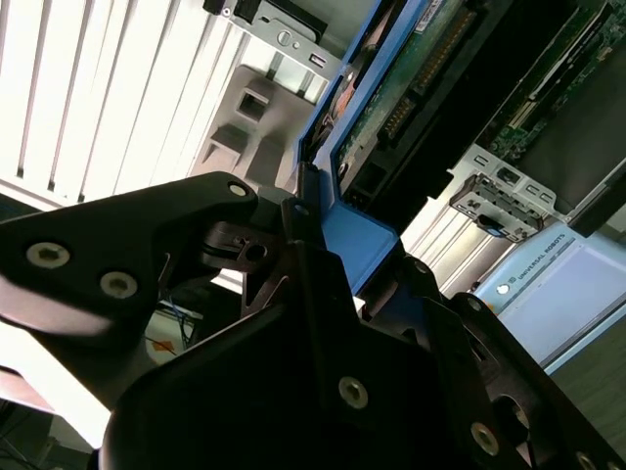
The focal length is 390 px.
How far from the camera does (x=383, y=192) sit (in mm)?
133

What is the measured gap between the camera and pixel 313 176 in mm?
154

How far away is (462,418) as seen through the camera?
0.237 ft

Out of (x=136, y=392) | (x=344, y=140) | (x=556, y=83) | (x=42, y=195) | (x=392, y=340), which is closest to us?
(x=136, y=392)

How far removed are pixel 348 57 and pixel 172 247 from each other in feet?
0.614

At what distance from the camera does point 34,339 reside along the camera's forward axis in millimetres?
64

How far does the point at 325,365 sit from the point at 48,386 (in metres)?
0.050

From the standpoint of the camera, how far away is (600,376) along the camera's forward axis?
1.874 meters

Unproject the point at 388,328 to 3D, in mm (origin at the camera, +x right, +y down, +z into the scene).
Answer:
(23, 29, 116)

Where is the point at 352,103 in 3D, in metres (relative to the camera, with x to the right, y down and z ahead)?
(0.017, -0.056, 0.168)

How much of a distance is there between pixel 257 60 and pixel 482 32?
0.361m

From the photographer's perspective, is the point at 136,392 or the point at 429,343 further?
the point at 429,343

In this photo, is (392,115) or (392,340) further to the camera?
(392,115)

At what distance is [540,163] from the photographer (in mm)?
419

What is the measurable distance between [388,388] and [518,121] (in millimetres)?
441

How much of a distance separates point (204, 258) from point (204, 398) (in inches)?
1.94

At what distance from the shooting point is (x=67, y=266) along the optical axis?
6.7cm

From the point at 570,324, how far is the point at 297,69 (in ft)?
1.757

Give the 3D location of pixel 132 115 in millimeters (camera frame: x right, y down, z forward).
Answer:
(-217, -142, 465)

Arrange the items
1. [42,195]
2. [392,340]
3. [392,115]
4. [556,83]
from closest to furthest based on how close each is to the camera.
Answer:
[392,340], [392,115], [556,83], [42,195]

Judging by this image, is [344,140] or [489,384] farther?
[344,140]

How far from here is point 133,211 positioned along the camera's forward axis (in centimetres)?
8.5

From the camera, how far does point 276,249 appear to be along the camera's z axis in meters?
0.111
